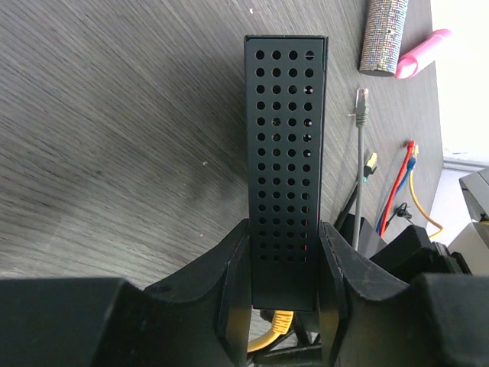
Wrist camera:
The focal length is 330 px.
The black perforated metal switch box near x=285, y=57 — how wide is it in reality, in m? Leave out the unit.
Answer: 0.024
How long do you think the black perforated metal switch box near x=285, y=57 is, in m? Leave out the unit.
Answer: 0.097
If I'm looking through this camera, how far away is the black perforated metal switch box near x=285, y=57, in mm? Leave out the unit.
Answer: 99
